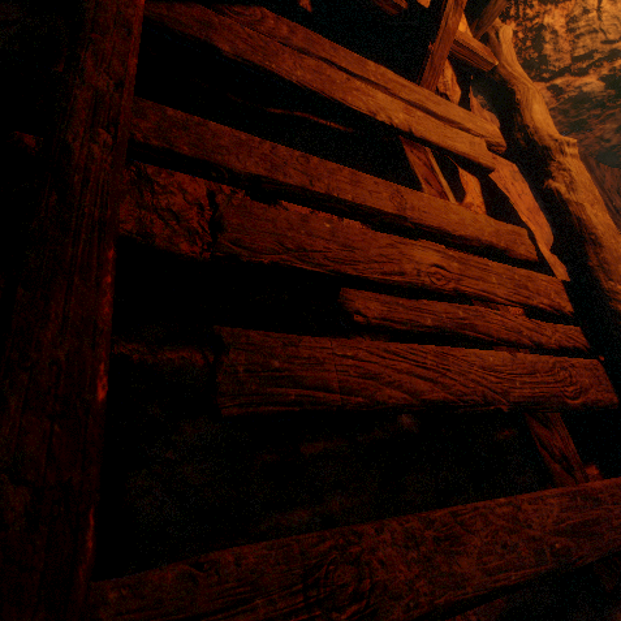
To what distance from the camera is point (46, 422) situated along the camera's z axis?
0.74 metres

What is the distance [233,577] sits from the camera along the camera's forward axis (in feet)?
3.03

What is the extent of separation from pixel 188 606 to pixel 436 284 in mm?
1335

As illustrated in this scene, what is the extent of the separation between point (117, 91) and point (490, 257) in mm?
1783

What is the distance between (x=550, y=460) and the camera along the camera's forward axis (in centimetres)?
168

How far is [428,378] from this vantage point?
146 cm

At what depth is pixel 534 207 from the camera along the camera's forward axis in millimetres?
3910

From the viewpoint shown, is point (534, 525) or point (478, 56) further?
point (478, 56)

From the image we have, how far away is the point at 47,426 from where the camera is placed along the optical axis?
0.73 meters

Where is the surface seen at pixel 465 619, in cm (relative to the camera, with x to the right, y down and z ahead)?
(58, 114, 159)

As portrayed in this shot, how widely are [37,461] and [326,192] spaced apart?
125 cm

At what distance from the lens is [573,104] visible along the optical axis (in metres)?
4.16

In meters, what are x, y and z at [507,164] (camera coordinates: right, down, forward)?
(2.00, -1.49, 4.00)

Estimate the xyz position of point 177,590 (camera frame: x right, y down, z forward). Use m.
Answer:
(-0.25, 0.54, 0.87)

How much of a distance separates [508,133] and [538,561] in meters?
2.62

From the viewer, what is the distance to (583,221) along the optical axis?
226cm

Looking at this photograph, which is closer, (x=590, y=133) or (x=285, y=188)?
(x=285, y=188)

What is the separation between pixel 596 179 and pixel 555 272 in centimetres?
314

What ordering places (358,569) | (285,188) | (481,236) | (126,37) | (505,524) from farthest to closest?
(481,236) → (285,188) → (505,524) → (126,37) → (358,569)

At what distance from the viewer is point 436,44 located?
101 inches

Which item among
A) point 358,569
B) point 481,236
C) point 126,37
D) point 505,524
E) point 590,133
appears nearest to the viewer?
point 358,569

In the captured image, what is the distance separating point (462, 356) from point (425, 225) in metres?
0.62

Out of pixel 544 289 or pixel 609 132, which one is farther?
pixel 609 132
